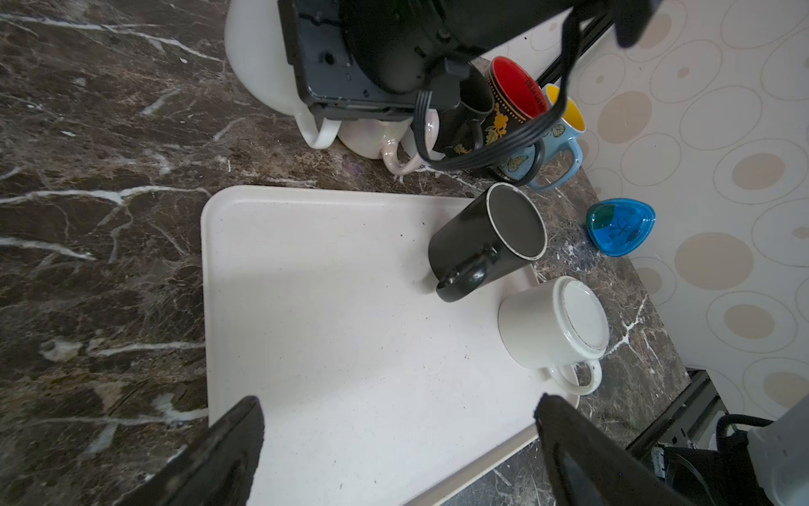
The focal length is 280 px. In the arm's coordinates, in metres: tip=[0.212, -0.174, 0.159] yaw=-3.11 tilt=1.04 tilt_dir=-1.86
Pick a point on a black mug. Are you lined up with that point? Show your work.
Black mug: at (473, 245)
Going straight down, the gripper lands at: (301, 419)
Error right in the image ≈ 0.126 m
Error up in the image ≈ 0.137 m
Image right, in the arm's axes = (cos(yaw), sin(yaw)) = (cos(-3.11), sin(-3.11)) = (-1.000, -0.032)
Image up, in the arm's axes = (-sin(yaw), cos(yaw)) = (0.032, -1.000)
Move = error right × image right + error up × image up = 0.126 × (-1.000, -0.032) + 0.137 × (0.032, -1.000) = (-0.122, -0.141) m
Goal = tip + move = (0.212, -0.174) + (-0.122, -0.141) = (0.090, -0.315) m
Distance to move = √((-0.122)² + (-0.141)²) = 0.186 m
Lined up (within 0.02 m)? 0.186 ≥ 0.02, so no
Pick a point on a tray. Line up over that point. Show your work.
Tray: at (328, 307)
Going straight down, the gripper lands at: (301, 419)
Error right in the image ≈ 0.010 m
Error up in the image ≈ 0.082 m
Image right, in the arm's axes = (cos(yaw), sin(yaw)) = (cos(-3.11), sin(-3.11)) = (-1.000, -0.032)
Image up, in the arm's axes = (-sin(yaw), cos(yaw)) = (0.032, -1.000)
Move = error right × image right + error up × image up = 0.010 × (-1.000, -0.032) + 0.082 × (0.032, -1.000) = (-0.007, -0.082) m
Goal = tip + move = (0.212, -0.174) + (-0.007, -0.082) = (0.205, -0.256) m
Distance to move = √((-0.007)² + (-0.082)²) = 0.082 m
Lined up to begin with (within 0.02 m)? 0.082 ≥ 0.02, so no
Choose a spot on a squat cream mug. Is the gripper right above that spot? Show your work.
Squat cream mug: at (556, 324)
Going straight down, the gripper lands at: (301, 419)
Error right in the image ≈ 0.216 m
Error up in the image ≈ 0.073 m
Image right, in the arm's axes = (cos(yaw), sin(yaw)) = (cos(-3.11), sin(-3.11)) = (-1.000, -0.032)
Image up, in the arm's axes = (-sin(yaw), cos(yaw)) = (0.032, -1.000)
Move = error right × image right + error up × image up = 0.216 × (-1.000, -0.032) + 0.073 × (0.032, -1.000) = (-0.214, -0.080) m
Goal = tip + move = (0.212, -0.174) + (-0.214, -0.080) = (-0.002, -0.254) m
Distance to move = √((-0.214)² + (-0.080)²) = 0.228 m
Lined up (within 0.02 m)? 0.228 ≥ 0.02, so no
